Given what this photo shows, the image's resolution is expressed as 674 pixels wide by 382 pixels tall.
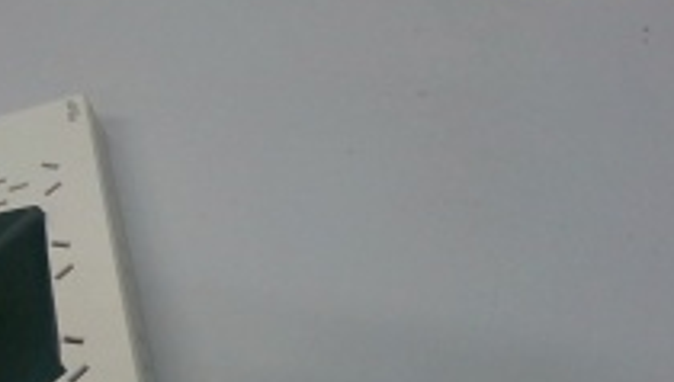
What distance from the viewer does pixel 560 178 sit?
0.313m

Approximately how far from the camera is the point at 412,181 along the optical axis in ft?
1.035

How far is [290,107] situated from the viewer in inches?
13.71

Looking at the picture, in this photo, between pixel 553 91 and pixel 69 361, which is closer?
pixel 69 361

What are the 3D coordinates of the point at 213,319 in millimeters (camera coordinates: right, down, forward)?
(-49, 51, 276)

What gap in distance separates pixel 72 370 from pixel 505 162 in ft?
0.660

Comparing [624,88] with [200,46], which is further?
[200,46]

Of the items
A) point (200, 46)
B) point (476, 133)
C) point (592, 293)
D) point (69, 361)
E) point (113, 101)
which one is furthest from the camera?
point (200, 46)

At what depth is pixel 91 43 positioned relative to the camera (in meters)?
0.388

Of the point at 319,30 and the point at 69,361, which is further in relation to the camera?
the point at 319,30

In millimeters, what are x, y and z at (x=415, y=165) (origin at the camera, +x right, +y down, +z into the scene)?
(36, -12, 321)

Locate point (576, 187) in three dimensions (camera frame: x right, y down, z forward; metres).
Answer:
(0.105, -0.001, 0.309)

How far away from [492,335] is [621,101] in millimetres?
147

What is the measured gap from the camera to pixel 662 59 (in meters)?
0.358

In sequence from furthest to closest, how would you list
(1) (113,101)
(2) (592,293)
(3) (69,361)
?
1. (1) (113,101)
2. (2) (592,293)
3. (3) (69,361)

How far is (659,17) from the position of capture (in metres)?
0.378

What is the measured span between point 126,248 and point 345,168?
103 mm

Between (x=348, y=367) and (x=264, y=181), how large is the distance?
9.8cm

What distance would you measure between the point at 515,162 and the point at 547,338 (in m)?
0.088

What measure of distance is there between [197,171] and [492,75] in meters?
0.156

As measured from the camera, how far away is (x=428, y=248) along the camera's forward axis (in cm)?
29.2

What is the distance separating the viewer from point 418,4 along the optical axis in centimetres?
39.4

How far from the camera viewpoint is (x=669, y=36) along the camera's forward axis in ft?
1.207
